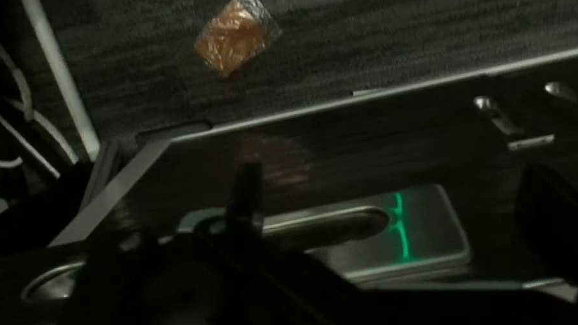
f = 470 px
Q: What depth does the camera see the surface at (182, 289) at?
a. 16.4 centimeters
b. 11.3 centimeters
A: b
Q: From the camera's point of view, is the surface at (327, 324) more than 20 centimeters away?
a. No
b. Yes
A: a
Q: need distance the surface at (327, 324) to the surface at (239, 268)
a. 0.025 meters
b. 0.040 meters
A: a
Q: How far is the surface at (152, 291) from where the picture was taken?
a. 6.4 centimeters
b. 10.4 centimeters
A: b
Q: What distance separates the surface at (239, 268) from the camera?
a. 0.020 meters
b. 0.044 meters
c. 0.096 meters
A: c
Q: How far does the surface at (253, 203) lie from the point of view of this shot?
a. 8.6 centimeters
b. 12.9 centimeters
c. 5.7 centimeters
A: b
